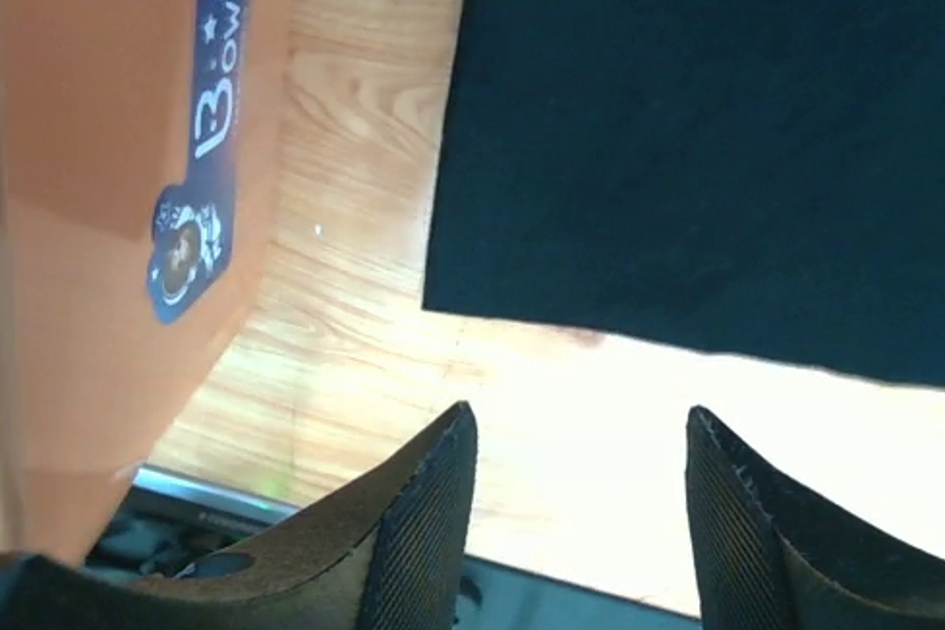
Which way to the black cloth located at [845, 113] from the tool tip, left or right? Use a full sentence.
To line up with the black cloth located at [845, 113], the gripper must shift right.
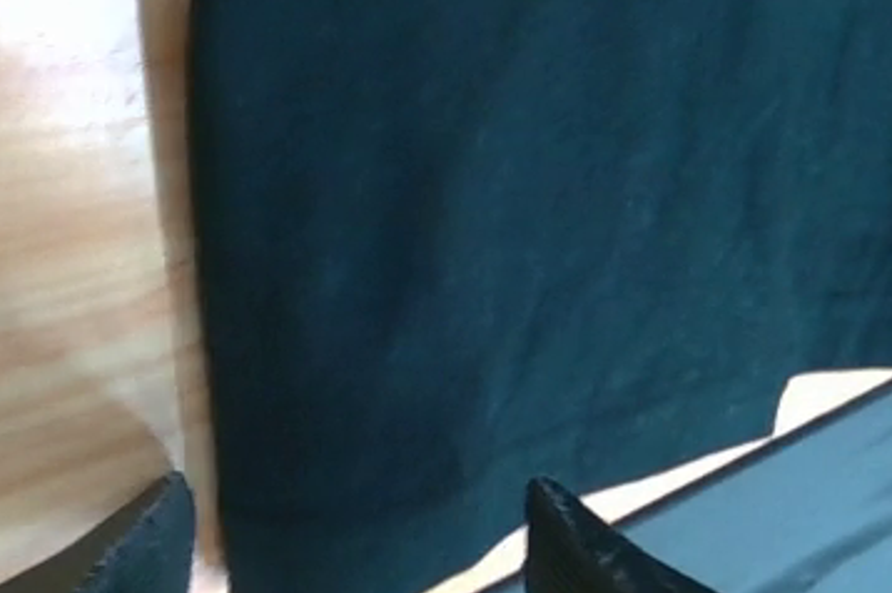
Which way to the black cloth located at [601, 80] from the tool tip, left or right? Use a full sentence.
To line up with the black cloth located at [601, 80], the gripper must shift right.
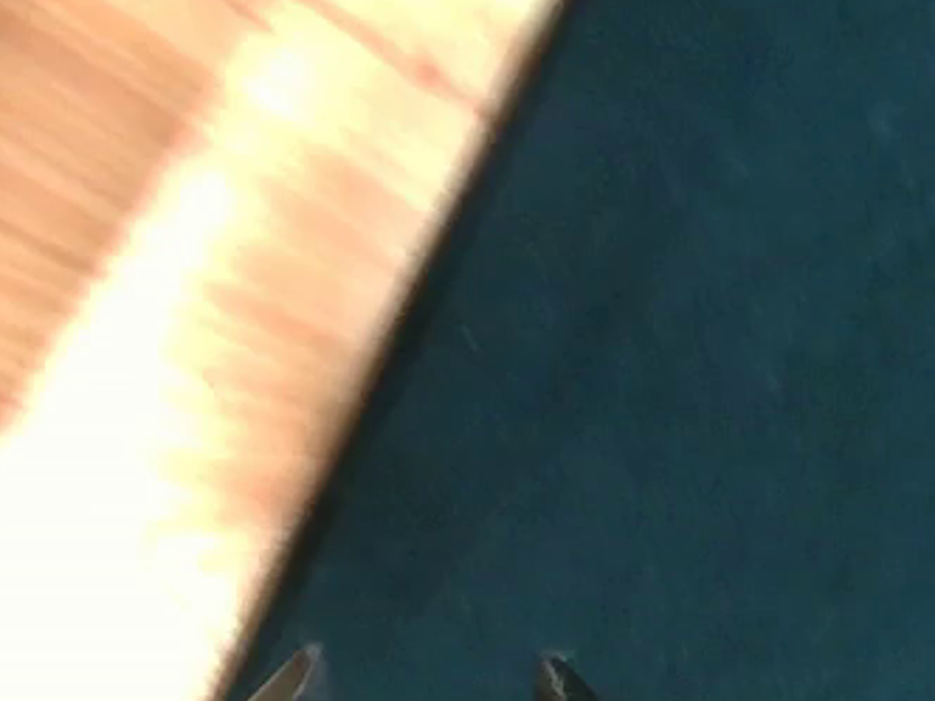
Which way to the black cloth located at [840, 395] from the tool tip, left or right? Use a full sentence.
To line up with the black cloth located at [840, 395], the gripper must shift right.
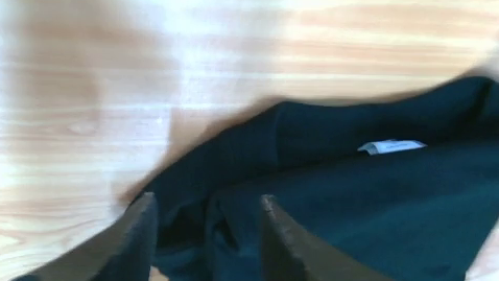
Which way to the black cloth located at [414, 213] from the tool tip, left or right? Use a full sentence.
To line up with the black cloth located at [414, 213], the gripper must shift right.
